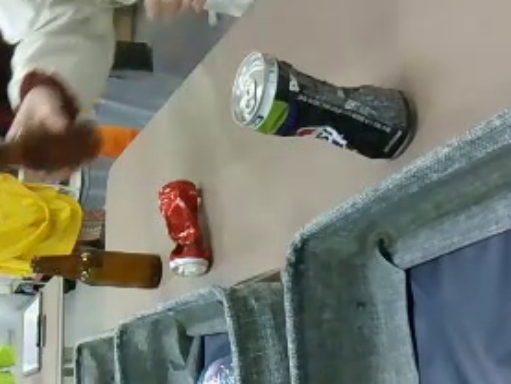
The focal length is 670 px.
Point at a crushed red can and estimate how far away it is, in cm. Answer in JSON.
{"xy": [190, 259], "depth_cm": 82.6}
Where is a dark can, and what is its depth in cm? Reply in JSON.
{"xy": [281, 102], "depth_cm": 44.8}
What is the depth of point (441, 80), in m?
0.46
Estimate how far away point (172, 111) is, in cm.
100.7
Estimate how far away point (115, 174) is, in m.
1.29
